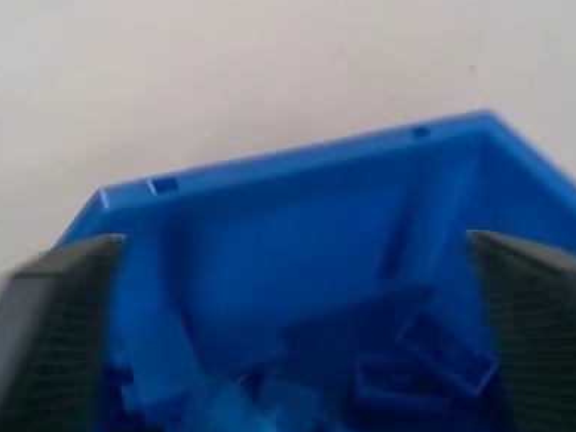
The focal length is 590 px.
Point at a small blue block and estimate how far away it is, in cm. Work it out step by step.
Location: (456, 360)
Opposite edges: (404, 325), (487, 380)
Span in pixels = √((487 - 404)² + (380 - 325)²) = 100 px
True span ≈ 3.3 cm
Depth = focal length × true span / span in pixels = 590 × 3.3 / 100 = 19.5 cm
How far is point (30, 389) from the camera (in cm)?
6.3
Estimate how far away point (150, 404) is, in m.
0.167
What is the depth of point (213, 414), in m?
0.172
